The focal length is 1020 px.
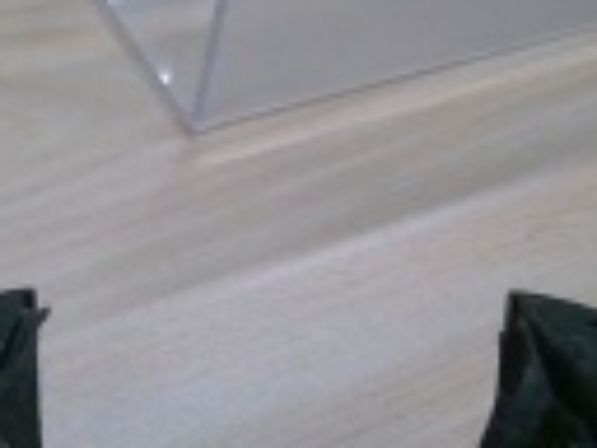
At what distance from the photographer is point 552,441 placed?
9.7 cm

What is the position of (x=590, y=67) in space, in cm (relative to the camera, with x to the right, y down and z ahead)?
(6.5, -3.5, 24.2)

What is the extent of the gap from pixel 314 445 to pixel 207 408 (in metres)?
0.018

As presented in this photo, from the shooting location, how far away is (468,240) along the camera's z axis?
198 millimetres

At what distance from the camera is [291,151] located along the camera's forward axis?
0.203m

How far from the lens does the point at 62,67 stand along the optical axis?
203 mm

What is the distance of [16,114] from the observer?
19.2 centimetres

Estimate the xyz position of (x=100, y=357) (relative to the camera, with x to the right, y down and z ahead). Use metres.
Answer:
(-0.032, 0.022, 0.161)

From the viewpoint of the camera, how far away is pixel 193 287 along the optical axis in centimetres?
17.5

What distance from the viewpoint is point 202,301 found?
0.570 feet

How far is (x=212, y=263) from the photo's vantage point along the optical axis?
17.9 cm

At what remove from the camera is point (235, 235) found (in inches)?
7.28

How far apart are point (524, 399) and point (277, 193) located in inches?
3.81

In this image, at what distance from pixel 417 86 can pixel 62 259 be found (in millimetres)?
90

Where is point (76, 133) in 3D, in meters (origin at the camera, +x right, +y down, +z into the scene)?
(-0.043, -0.017, 0.192)

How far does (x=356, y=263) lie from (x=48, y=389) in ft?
0.203
